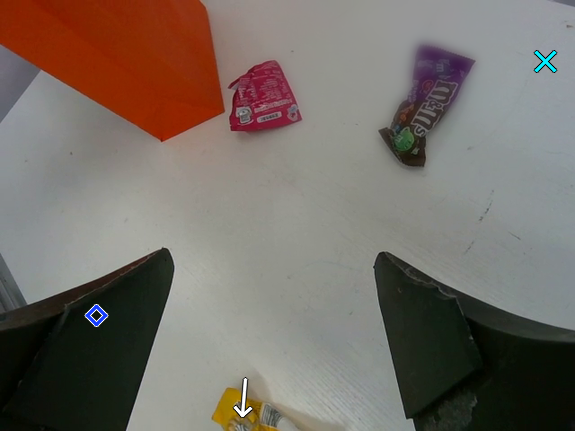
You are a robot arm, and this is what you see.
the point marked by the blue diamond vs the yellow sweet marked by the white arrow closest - The point marked by the blue diamond.
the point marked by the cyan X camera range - 0.351 m.
